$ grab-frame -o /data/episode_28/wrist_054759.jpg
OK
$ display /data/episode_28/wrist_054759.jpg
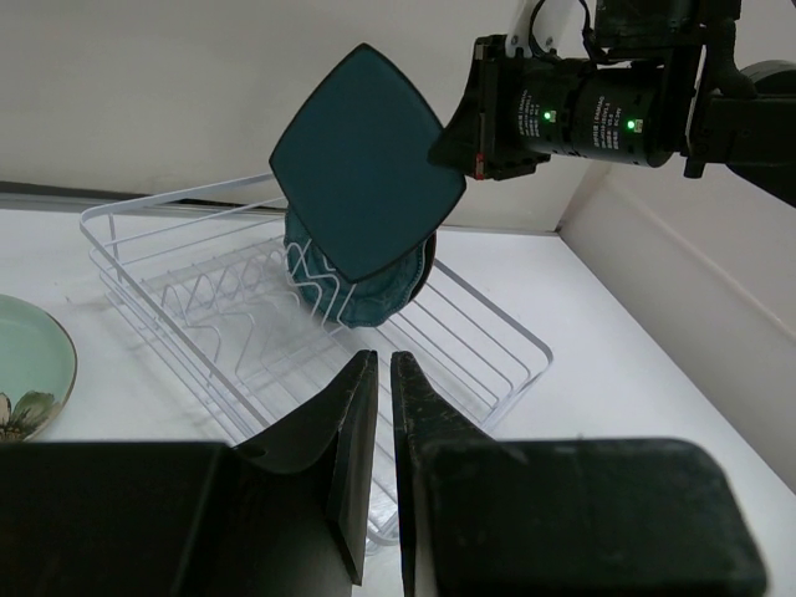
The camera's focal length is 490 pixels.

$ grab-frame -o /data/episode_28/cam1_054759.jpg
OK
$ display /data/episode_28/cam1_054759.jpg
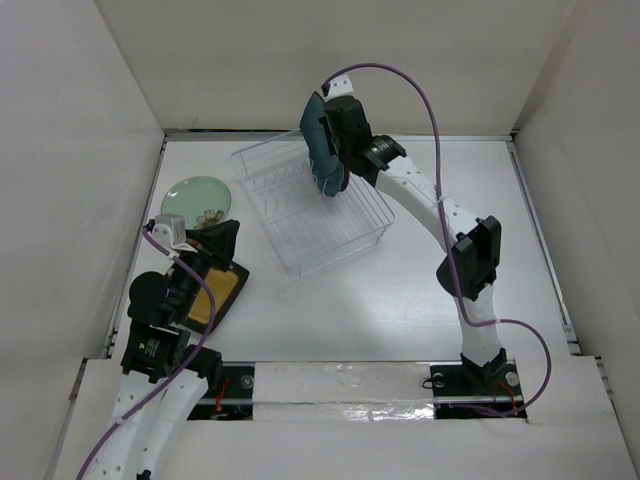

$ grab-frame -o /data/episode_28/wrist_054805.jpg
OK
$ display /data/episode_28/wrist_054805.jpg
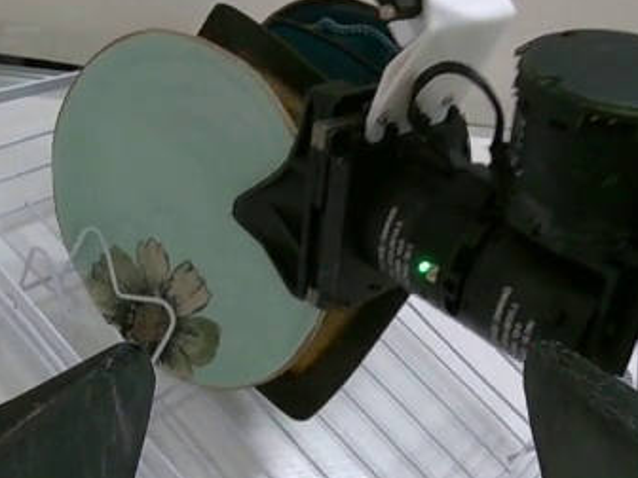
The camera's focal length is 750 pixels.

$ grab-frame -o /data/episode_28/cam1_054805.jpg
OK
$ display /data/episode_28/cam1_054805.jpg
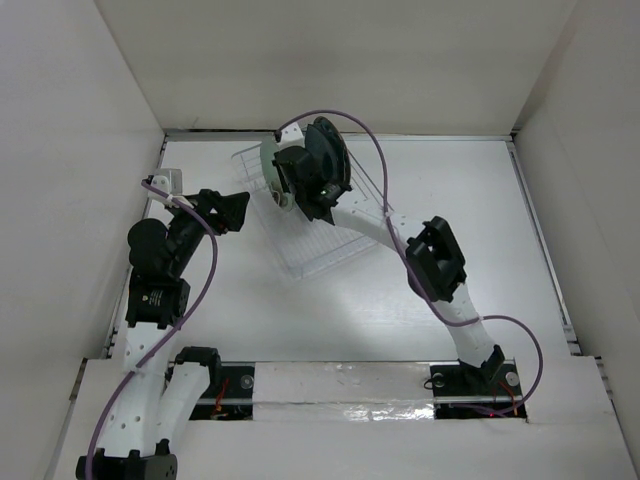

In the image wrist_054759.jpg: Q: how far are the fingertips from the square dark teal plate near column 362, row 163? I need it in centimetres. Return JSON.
{"answer_cm": 34.7}

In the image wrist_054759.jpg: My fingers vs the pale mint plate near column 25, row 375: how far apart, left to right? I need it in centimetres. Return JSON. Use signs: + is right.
{"right_cm": -31.9}

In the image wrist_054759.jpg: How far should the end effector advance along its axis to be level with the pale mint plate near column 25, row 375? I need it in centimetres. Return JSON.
{"answer_cm": 13.5}

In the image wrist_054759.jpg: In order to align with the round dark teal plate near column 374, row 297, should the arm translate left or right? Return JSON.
{"answer": "left"}

